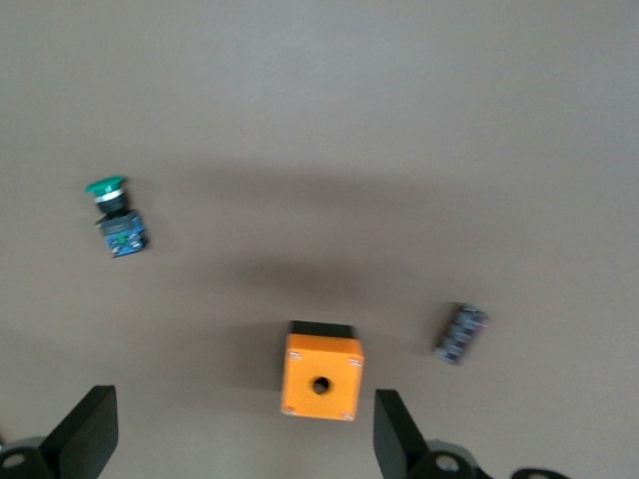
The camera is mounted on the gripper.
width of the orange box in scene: 8 cm
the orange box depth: 44 cm
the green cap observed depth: 43 cm
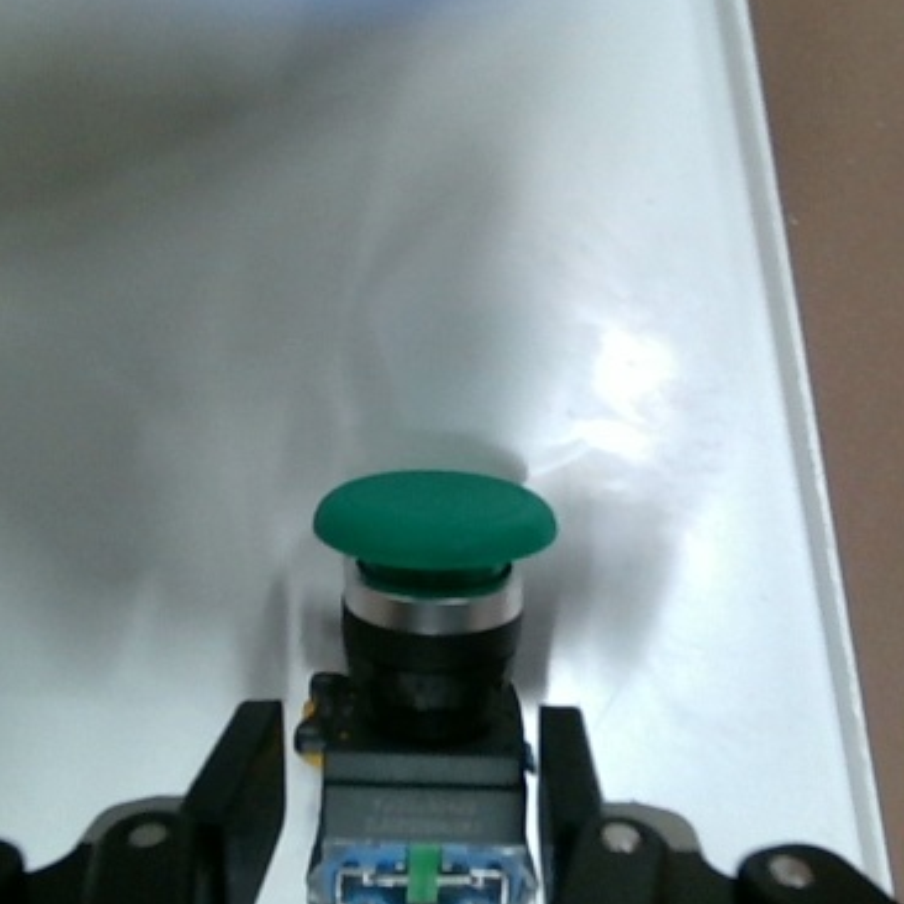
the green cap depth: 15 cm
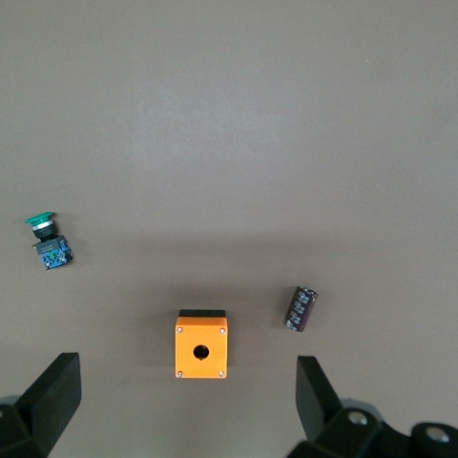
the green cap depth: 51 cm
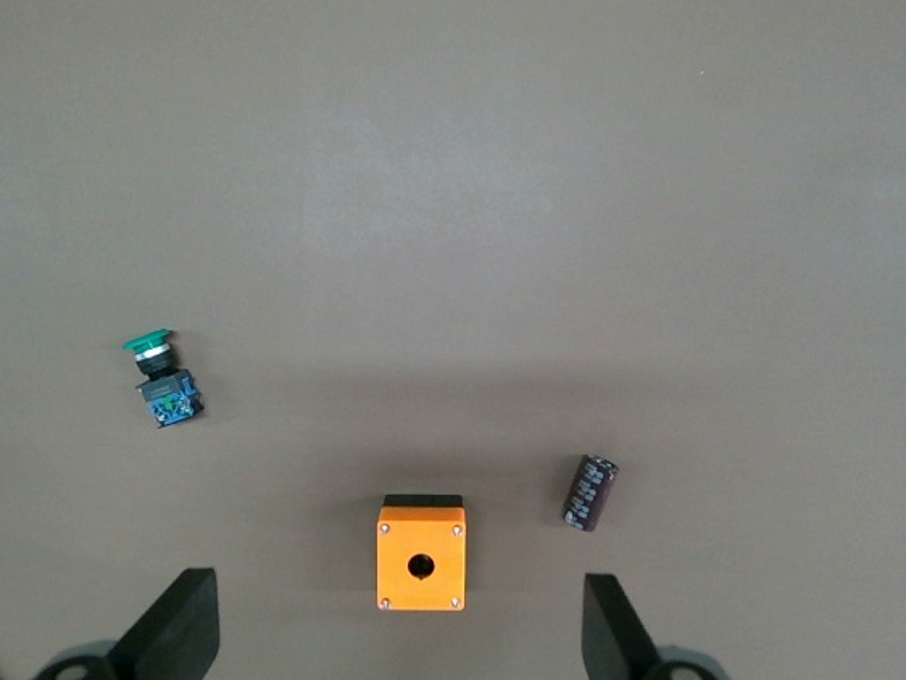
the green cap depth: 51 cm
